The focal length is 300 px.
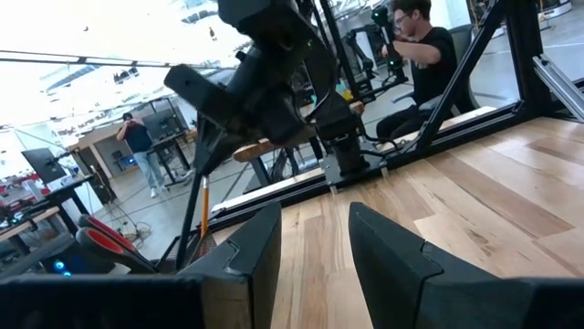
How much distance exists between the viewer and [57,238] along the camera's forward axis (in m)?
3.19

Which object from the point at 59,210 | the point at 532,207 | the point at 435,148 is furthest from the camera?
the point at 59,210

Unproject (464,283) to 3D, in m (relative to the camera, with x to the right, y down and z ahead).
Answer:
(0.027, 0.019, 0.047)

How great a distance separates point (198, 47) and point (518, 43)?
4.64 meters

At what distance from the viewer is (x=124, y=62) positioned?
163.33 inches

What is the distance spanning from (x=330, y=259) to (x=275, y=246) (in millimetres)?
340

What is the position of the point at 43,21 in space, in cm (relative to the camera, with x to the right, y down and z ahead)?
(-307.1, -177.6, 358.4)

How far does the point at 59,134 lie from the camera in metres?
4.09

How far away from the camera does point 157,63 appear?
432.0 cm

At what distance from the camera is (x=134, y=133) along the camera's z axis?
4.18 m

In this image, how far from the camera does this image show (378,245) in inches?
3.07

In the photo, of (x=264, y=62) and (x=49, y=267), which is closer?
(x=264, y=62)

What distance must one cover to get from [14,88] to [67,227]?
77.78 inches

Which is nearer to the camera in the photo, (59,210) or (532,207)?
(532,207)

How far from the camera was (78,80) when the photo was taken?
4091mm

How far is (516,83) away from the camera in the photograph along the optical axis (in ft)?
1.95

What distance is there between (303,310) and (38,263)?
3.56m
